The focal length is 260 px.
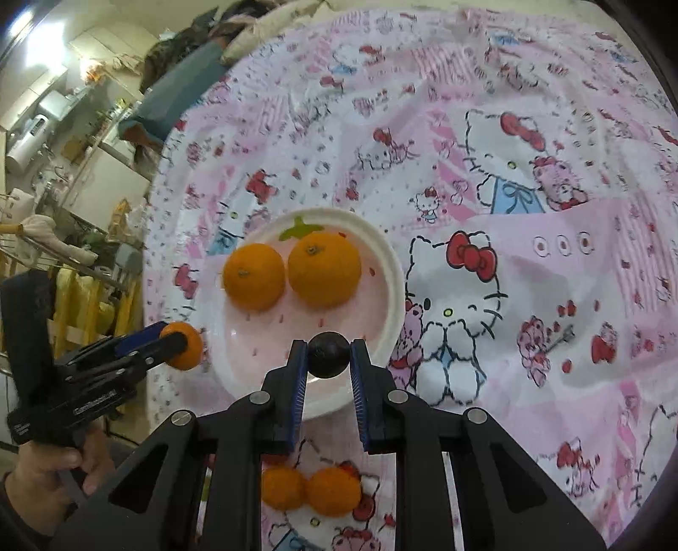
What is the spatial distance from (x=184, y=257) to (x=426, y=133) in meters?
0.338

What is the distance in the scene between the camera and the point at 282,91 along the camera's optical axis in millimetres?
383

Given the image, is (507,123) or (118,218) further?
(118,218)

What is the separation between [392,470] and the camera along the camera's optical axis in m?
0.154

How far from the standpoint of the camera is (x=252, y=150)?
0.364m

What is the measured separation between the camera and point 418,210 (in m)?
0.218

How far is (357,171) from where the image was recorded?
258 millimetres

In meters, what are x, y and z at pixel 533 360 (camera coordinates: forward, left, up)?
(0.142, -0.150, -0.057)

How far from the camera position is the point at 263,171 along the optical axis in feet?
1.061

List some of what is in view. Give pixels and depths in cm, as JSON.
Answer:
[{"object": "dark round fruit", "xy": [329, 354], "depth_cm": 12.6}]

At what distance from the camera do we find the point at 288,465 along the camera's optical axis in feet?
0.633

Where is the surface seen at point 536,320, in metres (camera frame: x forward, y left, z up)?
(0.144, -0.151, -0.027)

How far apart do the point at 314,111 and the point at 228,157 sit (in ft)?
0.529

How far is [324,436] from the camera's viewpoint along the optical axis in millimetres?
190

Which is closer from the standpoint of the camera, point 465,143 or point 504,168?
point 504,168

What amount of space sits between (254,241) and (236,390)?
155 millimetres

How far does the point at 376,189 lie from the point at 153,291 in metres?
0.407

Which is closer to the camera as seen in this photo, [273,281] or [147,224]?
[273,281]
